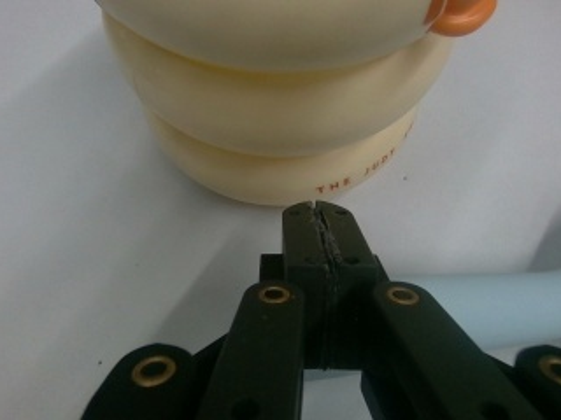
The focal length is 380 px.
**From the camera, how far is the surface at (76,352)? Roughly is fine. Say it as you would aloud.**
Five inches

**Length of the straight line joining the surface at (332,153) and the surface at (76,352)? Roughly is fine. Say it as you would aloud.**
Four inches

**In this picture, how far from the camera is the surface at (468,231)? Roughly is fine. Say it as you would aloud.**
Six inches

